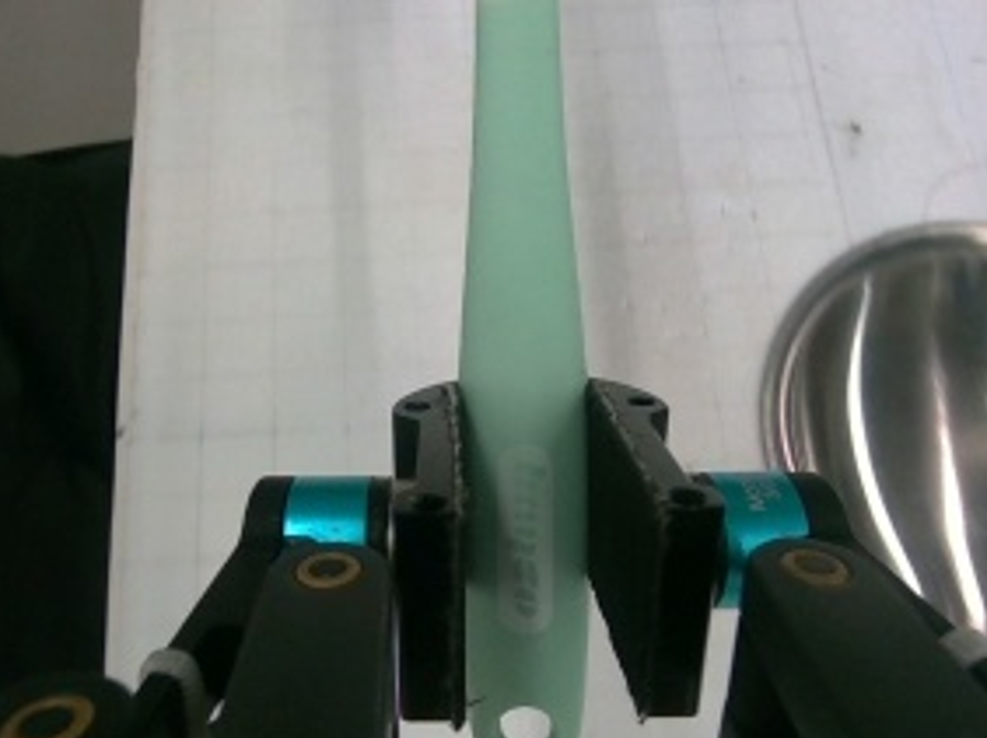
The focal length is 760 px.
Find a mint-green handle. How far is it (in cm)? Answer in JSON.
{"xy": [523, 375], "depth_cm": 10.8}
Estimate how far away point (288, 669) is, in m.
0.057
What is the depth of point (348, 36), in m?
0.283
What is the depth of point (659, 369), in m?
0.247
